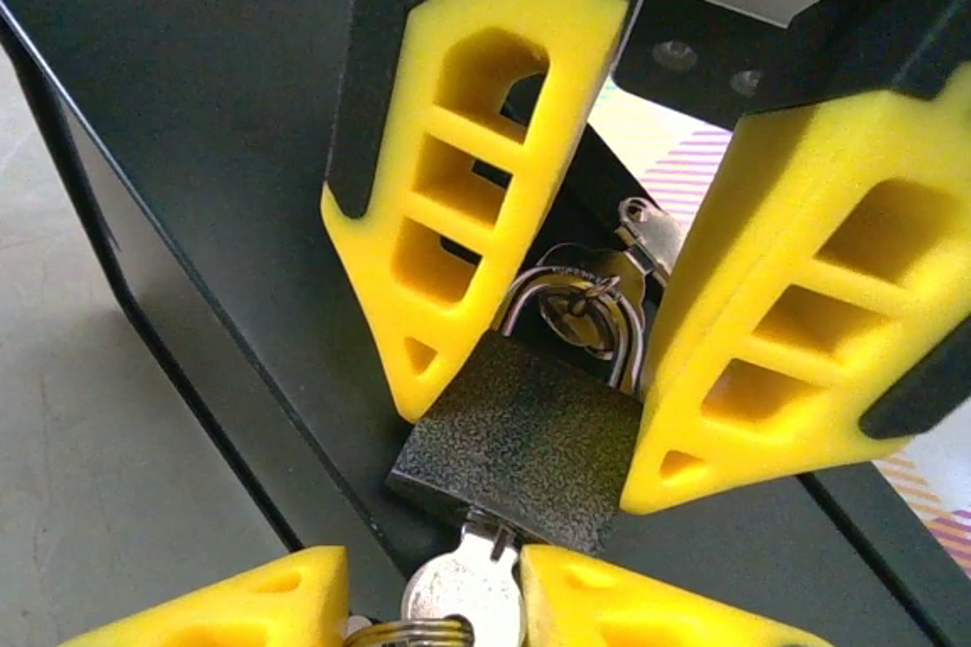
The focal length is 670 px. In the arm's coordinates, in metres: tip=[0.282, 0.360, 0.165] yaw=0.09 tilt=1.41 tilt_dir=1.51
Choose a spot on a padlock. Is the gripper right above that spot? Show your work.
Padlock: pixel (526, 440)
Where the gripper would land: (433, 582)
Gap right in the image ≈ 0.000 m
Gap up in the image ≈ 0.014 m
Image right, in the arm's axes = (cos(yaw), sin(yaw)) = (cos(0.09), sin(0.09)) = (0.996, 0.090)
Image up, in the arm's axes = (-sin(yaw), cos(yaw)) = (-0.090, 0.996)
Move = gap right · image right + gap up · image up = 0.000 · (0.996, 0.090) + 0.014 · (-0.090, 0.996) = (-0.001, 0.014) m
New position = tip + move = (0.282, 0.360) + (-0.001, 0.014) = (0.281, 0.374) m
Length of the move = √((-0.001)² + 0.014²) = 0.014 m
Lined up (within 0.02 m)? 0.014 < 0.02, so yes
